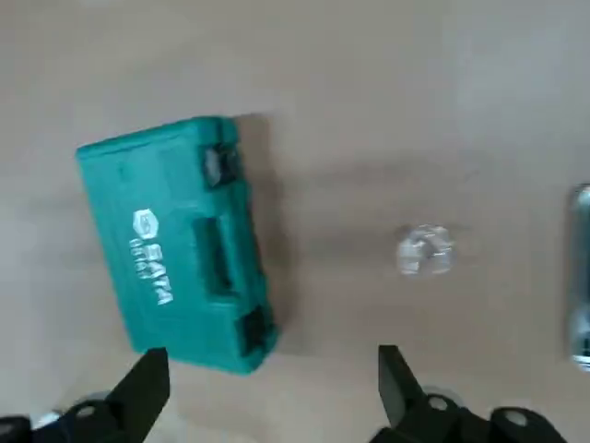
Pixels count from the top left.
**Say whether the point at (465, 207) is located less than 25 centimeters from the camera that shot this.**
no

**Taking the point at (488, 55) as the reference, how far behind it is the point at (78, 101) in depth, in cm? Roughly is fine. Tell me briefly.**
by 26 centimeters

**Check whether the distance from the camera to the point at (233, 120) exceeds 28 centimeters.**
yes

**I want the depth gap: how far behind the point at (426, 118) is the point at (62, 291), in cm? Roughly is fine. Tell me briefly.**
That's about 41 centimeters.

